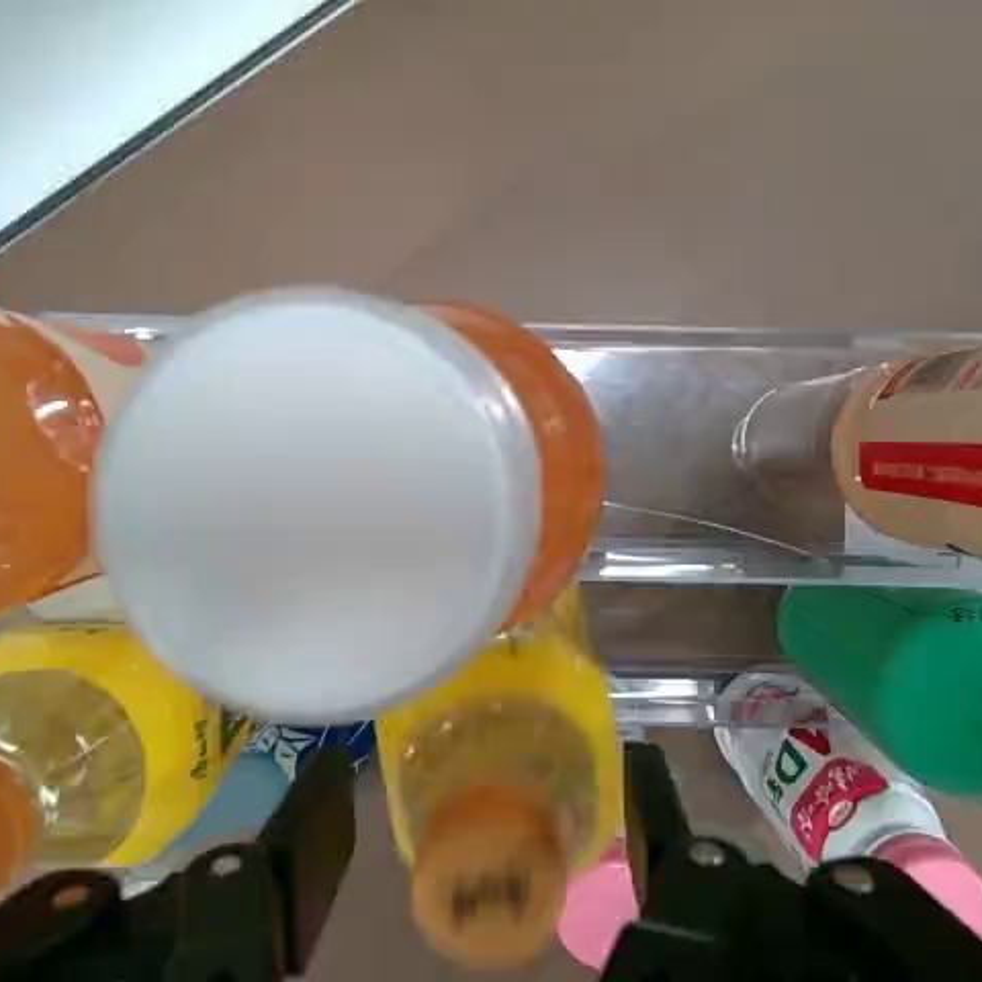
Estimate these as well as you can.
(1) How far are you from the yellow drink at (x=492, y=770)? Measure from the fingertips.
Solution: Around 1.3 cm.
